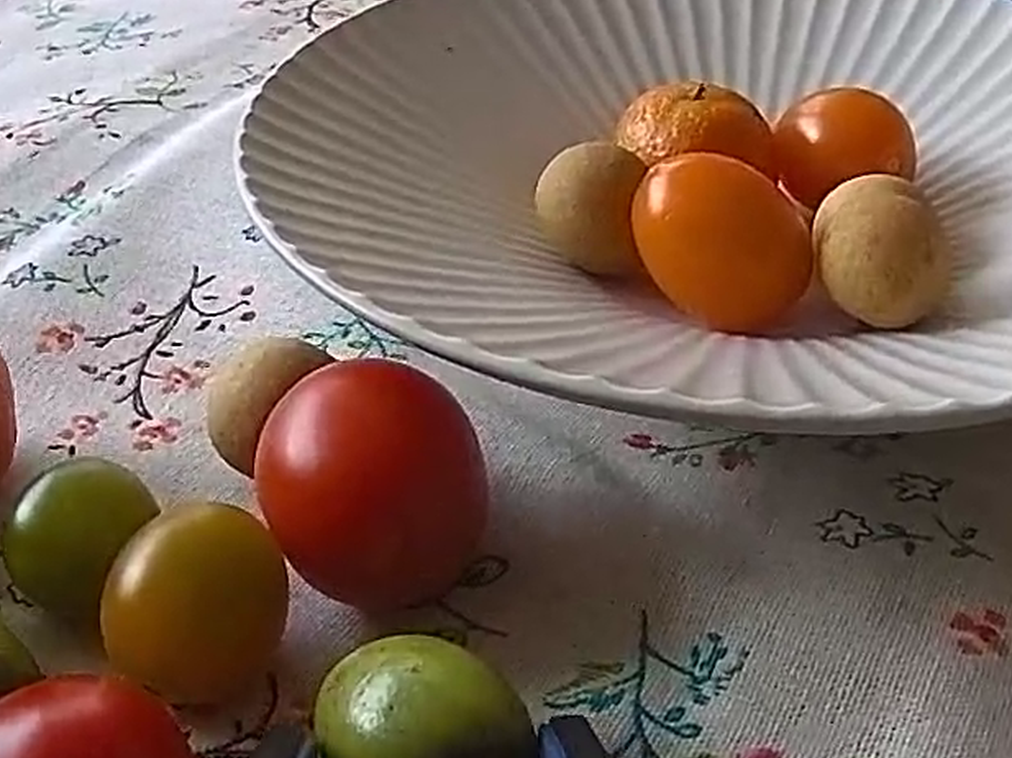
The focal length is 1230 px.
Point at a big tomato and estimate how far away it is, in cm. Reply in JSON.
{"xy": [373, 474], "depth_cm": 17.5}
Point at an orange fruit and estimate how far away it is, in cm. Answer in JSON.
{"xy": [720, 238], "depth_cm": 21.4}
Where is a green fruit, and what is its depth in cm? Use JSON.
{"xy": [419, 727], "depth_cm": 14.0}
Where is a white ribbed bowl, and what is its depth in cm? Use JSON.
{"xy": [392, 156], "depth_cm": 25.6}
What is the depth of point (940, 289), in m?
0.204
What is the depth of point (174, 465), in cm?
22.7
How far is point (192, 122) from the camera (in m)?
0.338
